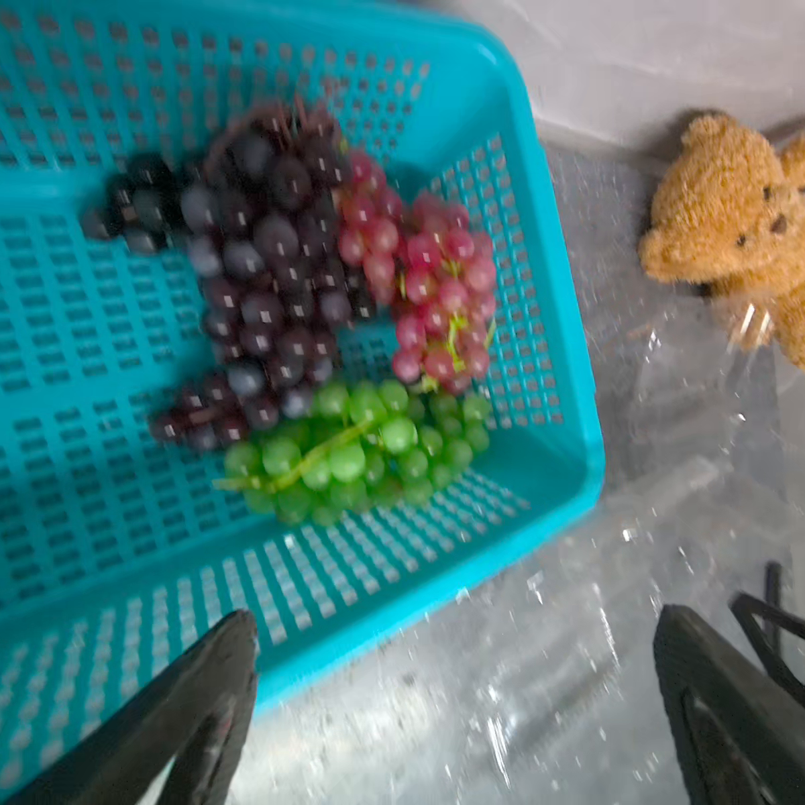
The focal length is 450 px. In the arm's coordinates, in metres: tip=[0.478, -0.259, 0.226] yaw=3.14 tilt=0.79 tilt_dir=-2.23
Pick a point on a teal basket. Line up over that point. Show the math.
Teal basket: pixel (33, 549)
Where the gripper would land: (290, 525)
Gap right in the picture ≈ -0.110 m
Gap up in the picture ≈ -0.005 m
Picture right, in the arm's axes = (cos(yaw), sin(yaw)) = (cos(3.14), sin(3.14)) = (-1.000, 0.002)
Picture up, in the arm's axes = (-sin(yaw), cos(yaw)) = (-0.002, -1.000)
Move = gap right × picture right + gap up × picture up = -0.110 × (-1.000, 0.002) + (-0.005) × (-0.002, -1.000) = (0.110, 0.005) m
Goal = tip + move = (0.478, -0.259) + (0.110, 0.005) = (0.588, -0.254) m
Distance to move = √(0.110² + 0.005²) = 0.110 m
Lined up before the move (within 0.02 m)? 0.110 ≥ 0.02, so no
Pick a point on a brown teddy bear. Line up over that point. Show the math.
Brown teddy bear: pixel (740, 233)
Where the gripper would land: (290, 525)
Gap right in the picture ≈ 0.373 m
Gap up in the picture ≈ 0.219 m
Picture right, in the arm's axes = (cos(yaw), sin(yaw)) = (cos(3.14), sin(3.14)) = (-1.000, 0.002)
Picture up, in the arm's axes = (-sin(yaw), cos(yaw)) = (-0.002, -1.000)
Move = gap right × picture right + gap up × picture up = 0.373 × (-1.000, 0.002) + 0.219 × (-0.002, -1.000) = (-0.373, -0.218) m
Goal = tip + move = (0.478, -0.259) + (-0.373, -0.218) = (0.105, -0.477) m
Distance to move = √((-0.373)² + (-0.218)²) = 0.432 m
Lined up before the move (within 0.02 m)? 0.432 ≥ 0.02, so no
